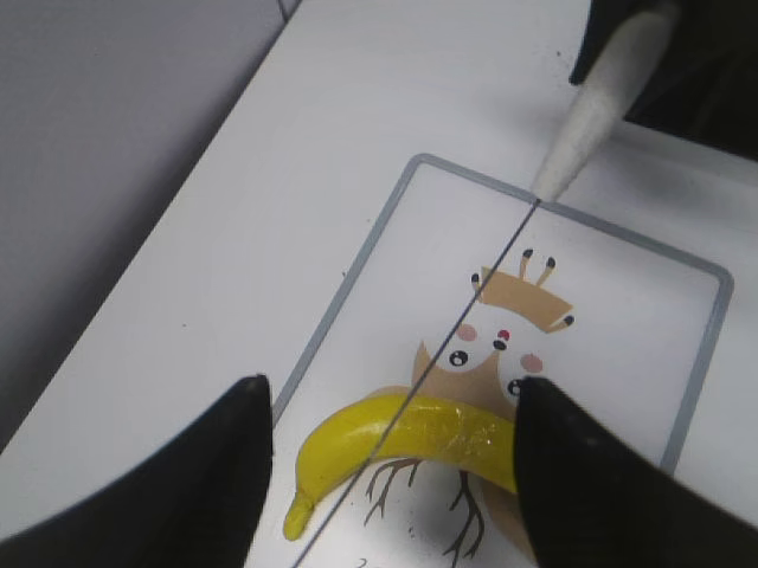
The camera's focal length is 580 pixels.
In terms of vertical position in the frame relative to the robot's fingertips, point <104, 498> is further down.
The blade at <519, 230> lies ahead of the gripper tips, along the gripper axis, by 254 mm.
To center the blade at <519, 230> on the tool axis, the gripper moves 84 mm right and 35 mm down.
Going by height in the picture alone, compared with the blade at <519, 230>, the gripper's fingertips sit lower.
